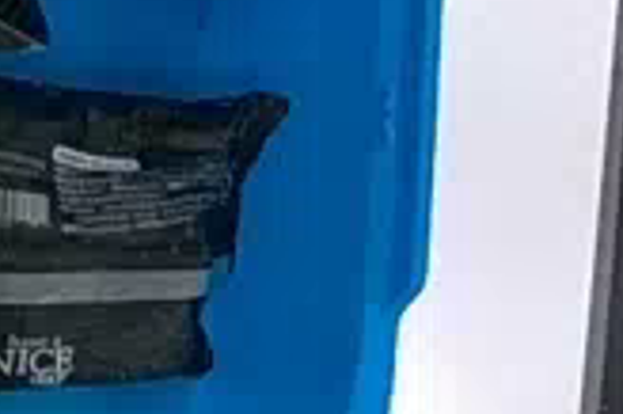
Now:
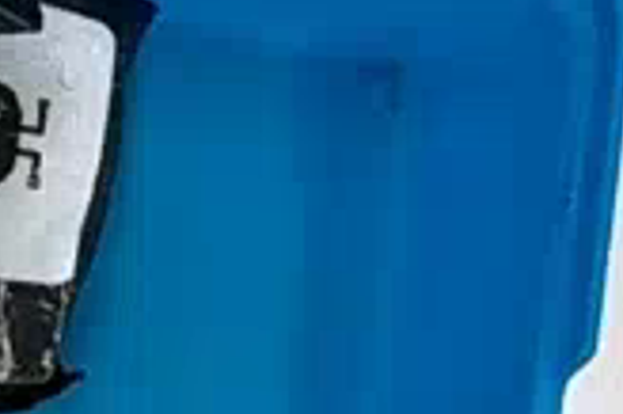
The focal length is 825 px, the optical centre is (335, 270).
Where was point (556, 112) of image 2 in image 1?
[369, 17]
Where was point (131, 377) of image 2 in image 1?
out of view
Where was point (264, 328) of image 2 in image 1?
hidden
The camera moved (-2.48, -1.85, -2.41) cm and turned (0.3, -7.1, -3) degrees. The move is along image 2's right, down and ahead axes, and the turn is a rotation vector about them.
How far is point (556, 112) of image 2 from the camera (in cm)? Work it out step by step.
Same point in image 1: (369, 17)
Lens distortion: small
With the camera's turn undone = (369, 17) rotated by (-0.3, 7.1, 3) degrees = (486, 23)
Parallax in y = 23 - 112 = -89 px
Pixels from centre = 23 - 270 = -247 px
Depth = (focal length × move down - pixels from centre × move ahead) / parallax = (825 × (-1.85) - (-247) × (-2.41)) / (-89) = (-1526.25 - 595.27) / (-89) = -2121.52 / (-89) = 23.8 cm
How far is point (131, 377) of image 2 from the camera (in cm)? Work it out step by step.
Same point in image 1: out of view, so can't triangulate
Estimated depth ≈ 25.1 cm
